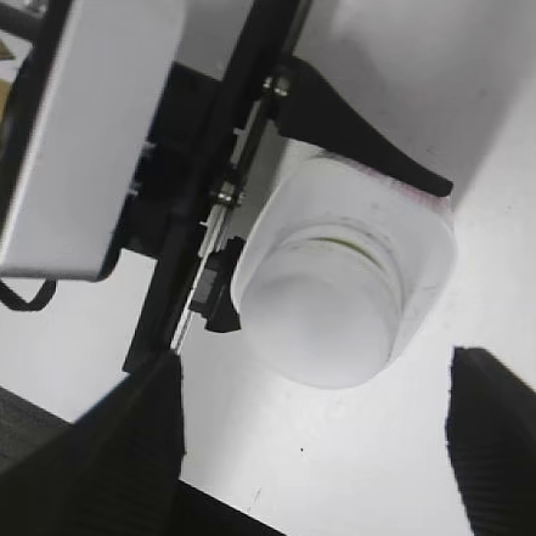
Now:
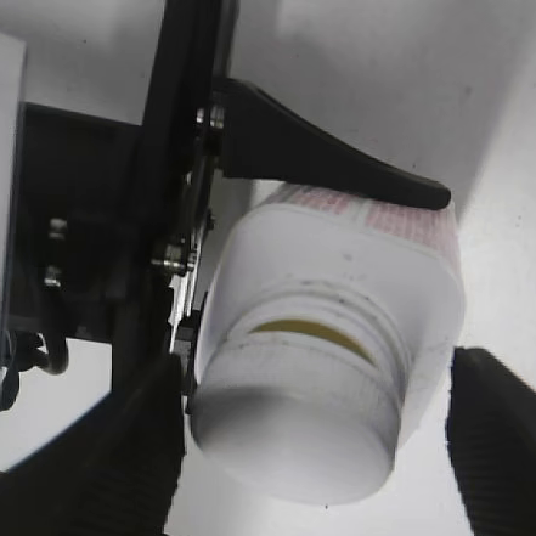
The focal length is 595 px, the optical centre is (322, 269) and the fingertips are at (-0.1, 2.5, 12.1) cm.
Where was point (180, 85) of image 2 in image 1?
[258, 55]
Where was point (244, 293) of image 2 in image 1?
[292, 220]
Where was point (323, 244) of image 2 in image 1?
[360, 192]
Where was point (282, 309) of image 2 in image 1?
[325, 231]
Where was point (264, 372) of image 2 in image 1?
[310, 265]
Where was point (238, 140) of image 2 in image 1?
[295, 108]
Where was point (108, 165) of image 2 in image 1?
[191, 108]
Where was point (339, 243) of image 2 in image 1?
[370, 195]
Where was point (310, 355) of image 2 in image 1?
[348, 259]
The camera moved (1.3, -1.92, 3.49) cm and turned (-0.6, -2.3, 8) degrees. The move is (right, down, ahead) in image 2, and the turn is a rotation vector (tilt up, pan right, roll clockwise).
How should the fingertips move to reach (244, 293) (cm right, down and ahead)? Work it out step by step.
Same point in image 1: (292, 220)
Lens distortion: small
Corrected for the turn = (292, 220) rotated by (0.6, 2.3, -8) degrees = (309, 217)
Shift in y = 217 − 293 = -76 px
Pixels from centre = 217 − 269 = -52 px
Depth = (focal length × move down − pixels from centre × move ahead) / shift = (595 × (-1.92) − (-52) × 3.49) / (-76) = (-1142.4 − (-181.48)) / (-76) = -960.92 / (-76) = 12.6 cm
Right of the camera = (x − centre x) × depth / focal length = (244 − 322) × 12.6 / 595 = -1.7 cm
Down from the camera = (y − centre y) × depth / focal length = (293 − 269) × 12.6 / 595 = 0.5 cm
Offset = (right, down, depth) − fingertips = (-1.7, 0.5, 12.6) − (-0.1, 2.5, 12.1) = (-1.6, -2.0, 0.5) cm
Is that point where the fingertips would close? maybe
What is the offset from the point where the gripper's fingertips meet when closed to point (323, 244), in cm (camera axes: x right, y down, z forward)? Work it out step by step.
Same point in image 1: (360, 192)
Lens distortion: small
Corrected for the turn = (360, 192) rotated by (0.6, 2.3, -8) degrees = (372, 179)
Shift in y = 179 − 244 = -65 px
Pixels from centre = 179 − 269 = -90 px
Depth = (focal length × move down − pixels from centre × move ahead) / shift = (595 × (-1.92) − (-90) × 3.49) / (-65) = (-1142.4 − (-314.1)) / (-65) = -828.3 / (-65) = 12.7 cm
Right of the camera = (x − centre x) × depth / focal length = (323 − 322) × 12.7 / 595 = 0.0 cm
Down from the camera = (y − centre y) × depth / focal length = (244 − 269) × 12.7 / 595 = -0.5 cm
Offset = (right, down, depth) − fingertips = (0.0, -0.5, 12.7) − (-0.1, 2.5, 12.1) = (0.1, -3.0, 0.6) cm
Is that point where the fingertips would close? no
